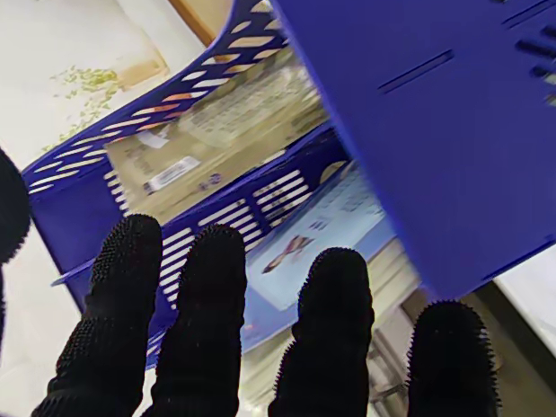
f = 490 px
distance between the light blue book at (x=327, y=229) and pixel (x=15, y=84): 675 mm
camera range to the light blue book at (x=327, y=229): 253 mm
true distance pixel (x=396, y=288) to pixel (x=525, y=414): 407 mm
